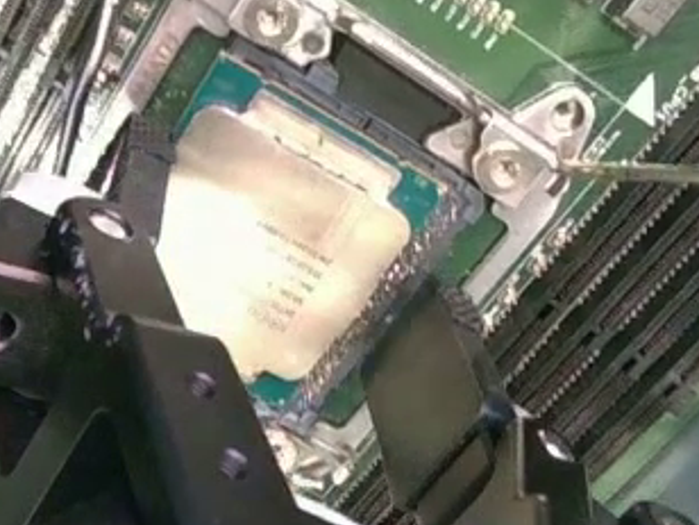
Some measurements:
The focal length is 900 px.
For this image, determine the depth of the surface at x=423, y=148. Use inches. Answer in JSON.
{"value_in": 6.3}
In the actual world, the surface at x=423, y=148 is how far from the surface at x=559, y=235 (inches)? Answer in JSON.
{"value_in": 1.2}
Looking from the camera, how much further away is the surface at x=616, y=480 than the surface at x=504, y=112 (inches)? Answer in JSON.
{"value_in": 1.4}
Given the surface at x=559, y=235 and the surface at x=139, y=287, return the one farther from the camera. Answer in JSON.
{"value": "surface at x=559, y=235"}
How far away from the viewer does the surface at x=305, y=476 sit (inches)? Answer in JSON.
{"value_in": 7.3}
